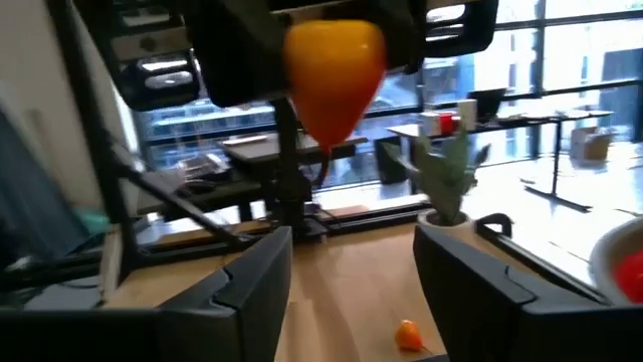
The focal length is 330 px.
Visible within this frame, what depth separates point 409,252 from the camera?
63.1 centimetres

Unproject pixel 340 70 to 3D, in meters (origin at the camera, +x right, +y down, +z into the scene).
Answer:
(0.003, -0.027, 0.081)

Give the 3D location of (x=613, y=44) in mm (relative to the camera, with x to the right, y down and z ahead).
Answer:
(3461, -1639, 3890)

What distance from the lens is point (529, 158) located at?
3.897 m

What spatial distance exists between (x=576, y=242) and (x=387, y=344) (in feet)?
7.638

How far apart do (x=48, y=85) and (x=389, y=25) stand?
12.402 ft

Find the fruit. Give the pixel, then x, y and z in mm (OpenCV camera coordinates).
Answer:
(332, 60), at (1, -29, 80)

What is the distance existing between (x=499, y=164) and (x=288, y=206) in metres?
3.823

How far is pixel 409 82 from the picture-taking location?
3678 mm

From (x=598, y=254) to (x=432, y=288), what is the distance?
0.143 metres

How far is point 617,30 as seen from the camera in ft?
12.646

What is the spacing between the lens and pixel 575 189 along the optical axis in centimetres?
302.0

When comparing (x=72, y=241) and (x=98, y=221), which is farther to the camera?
(x=98, y=221)

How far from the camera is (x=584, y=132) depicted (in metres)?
3.680

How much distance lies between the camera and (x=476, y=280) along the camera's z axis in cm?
7.0

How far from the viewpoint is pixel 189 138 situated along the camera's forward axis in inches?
138.50

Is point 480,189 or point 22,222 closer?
point 22,222

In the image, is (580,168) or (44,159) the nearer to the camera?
(44,159)
